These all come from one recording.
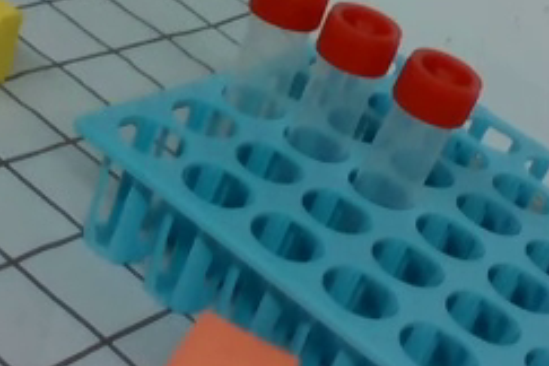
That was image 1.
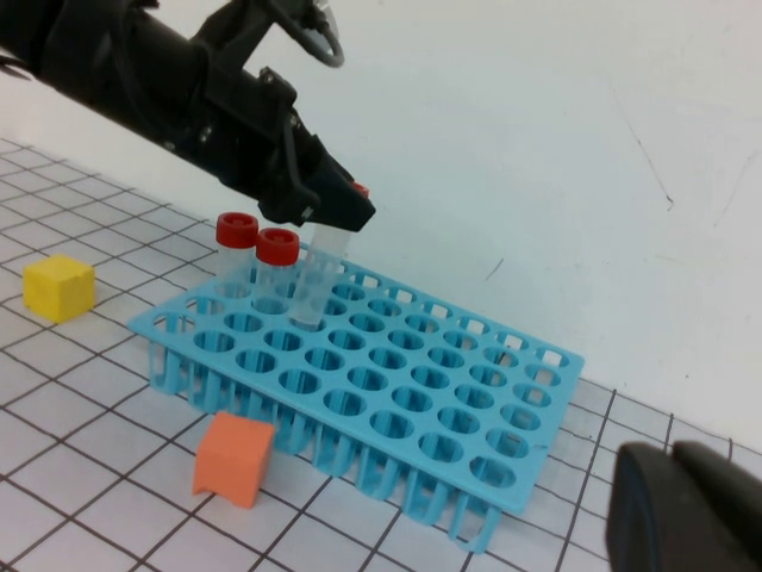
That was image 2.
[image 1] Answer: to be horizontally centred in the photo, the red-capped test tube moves left.
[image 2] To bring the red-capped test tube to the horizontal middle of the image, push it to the right.
